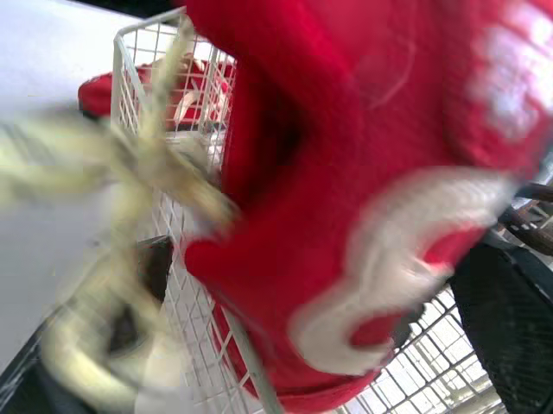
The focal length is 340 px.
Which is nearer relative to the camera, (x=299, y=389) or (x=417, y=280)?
(x=417, y=280)

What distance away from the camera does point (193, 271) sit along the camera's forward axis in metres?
0.073

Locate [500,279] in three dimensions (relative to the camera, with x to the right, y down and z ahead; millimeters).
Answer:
(48, 15, 71)

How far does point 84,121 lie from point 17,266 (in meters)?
0.154

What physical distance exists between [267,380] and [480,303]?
0.192ft

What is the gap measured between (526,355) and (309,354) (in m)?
0.046

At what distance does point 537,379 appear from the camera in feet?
0.211

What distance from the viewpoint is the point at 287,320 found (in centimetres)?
7.6

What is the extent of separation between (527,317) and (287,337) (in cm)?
5.1

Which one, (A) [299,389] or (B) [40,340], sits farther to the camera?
(A) [299,389]

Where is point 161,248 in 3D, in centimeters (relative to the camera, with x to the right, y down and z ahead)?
(-2.9, 1.0, 8.7)

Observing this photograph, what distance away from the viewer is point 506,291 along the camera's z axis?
70 millimetres

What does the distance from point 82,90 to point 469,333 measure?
312 millimetres

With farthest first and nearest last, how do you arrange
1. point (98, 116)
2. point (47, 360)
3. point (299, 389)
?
point (98, 116) > point (299, 389) > point (47, 360)

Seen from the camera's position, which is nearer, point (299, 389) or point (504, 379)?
point (504, 379)

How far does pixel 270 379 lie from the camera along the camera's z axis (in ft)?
0.322

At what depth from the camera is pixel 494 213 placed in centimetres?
6.4

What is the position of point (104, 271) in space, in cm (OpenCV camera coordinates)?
(-3.4, 1.2, 6.8)

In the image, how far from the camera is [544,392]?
0.208ft

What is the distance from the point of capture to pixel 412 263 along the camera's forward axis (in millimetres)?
71

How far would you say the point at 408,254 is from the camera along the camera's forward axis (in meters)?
0.069

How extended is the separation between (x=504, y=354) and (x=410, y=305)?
0.021 meters

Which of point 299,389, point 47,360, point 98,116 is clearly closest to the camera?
point 47,360
